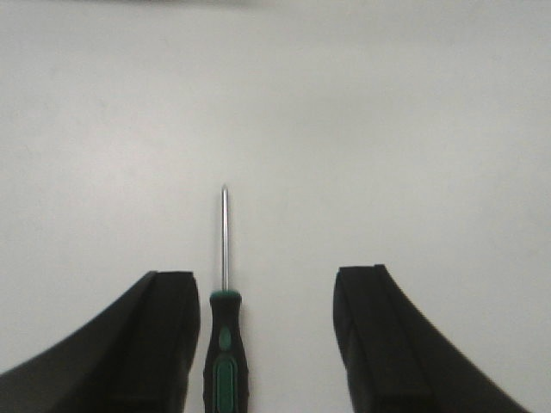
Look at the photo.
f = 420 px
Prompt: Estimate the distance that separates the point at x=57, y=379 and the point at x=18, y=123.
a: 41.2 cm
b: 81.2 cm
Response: a

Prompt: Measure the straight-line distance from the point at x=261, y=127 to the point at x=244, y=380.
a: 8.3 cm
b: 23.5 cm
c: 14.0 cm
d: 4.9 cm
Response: b

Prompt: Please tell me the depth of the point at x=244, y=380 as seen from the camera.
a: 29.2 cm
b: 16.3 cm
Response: a

